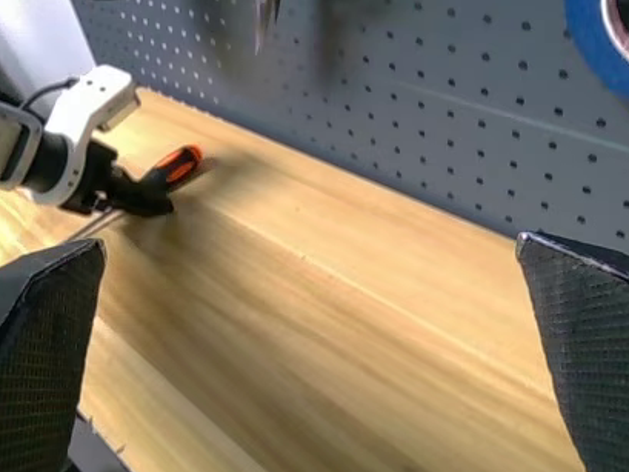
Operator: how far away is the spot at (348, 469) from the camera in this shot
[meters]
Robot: 0.343 meters
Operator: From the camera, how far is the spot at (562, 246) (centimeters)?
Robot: 9.5 centimeters
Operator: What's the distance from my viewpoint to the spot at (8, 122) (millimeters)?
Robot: 390 millimeters
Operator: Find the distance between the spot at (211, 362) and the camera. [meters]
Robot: 0.408 meters
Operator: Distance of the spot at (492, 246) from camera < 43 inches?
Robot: yes
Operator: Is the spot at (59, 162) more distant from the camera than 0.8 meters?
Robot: no
